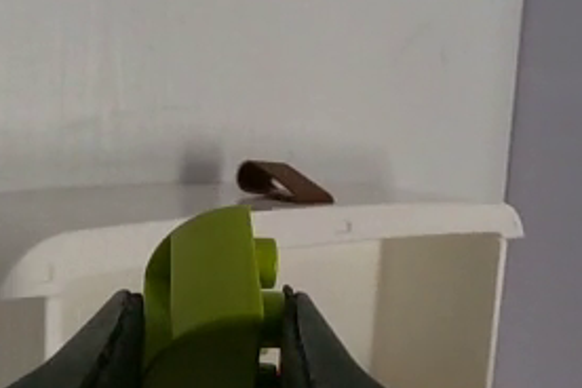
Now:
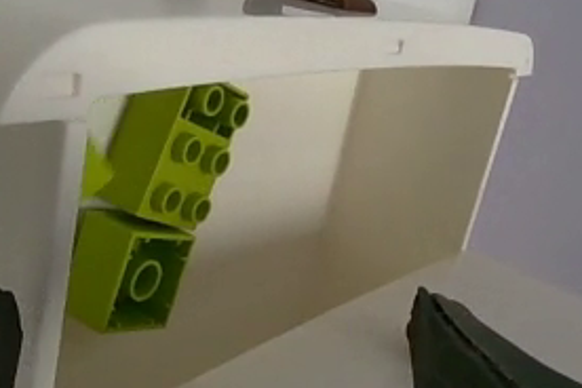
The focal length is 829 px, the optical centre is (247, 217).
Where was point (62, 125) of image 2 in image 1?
[44, 299]
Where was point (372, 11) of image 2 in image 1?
[328, 201]
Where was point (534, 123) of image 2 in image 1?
[577, 277]
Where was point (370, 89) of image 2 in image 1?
[392, 262]
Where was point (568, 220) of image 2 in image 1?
out of view
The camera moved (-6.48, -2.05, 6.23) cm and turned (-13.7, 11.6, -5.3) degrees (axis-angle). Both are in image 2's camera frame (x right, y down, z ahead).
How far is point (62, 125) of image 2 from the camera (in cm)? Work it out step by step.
Match in image 1: (44, 299)
Lens distortion: small
Corrected for the turn = (44, 299) rotated by (13.7, -11.6, 5.3) degrees = (-147, 69)
Shift in x = -147 − 62 = -209 px
Pixels from centre = -147 − 247 = -394 px
Depth = (focal length × move right − pixels from centre × move ahead) ÷ shift = (829 × (-6.48) − (-394) × 6.23) ÷ (-209) = (-5371.92 − (-2454.62)) ÷ (-209) = -2917.3 ÷ (-209) = 14.0 cm
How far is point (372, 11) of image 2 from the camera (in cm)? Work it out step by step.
Match in image 1: (328, 201)
Lens distortion: small
Corrected for the turn = (328, 201) rotated by (13.7, -11.6, 5.3) degrees = (170, -3)
Shift in x = 170 − 372 = -202 px
Pixels from centre = 170 − 247 = -77 px
Depth = (focal length × move right − pixels from centre × move ahead) ÷ shift = (829 × (-6.48) − (-77) × 6.23) ÷ (-202) = (-5371.92 − (-479.71)) ÷ (-202) = -4892.21 ÷ (-202) = 24.2 cm
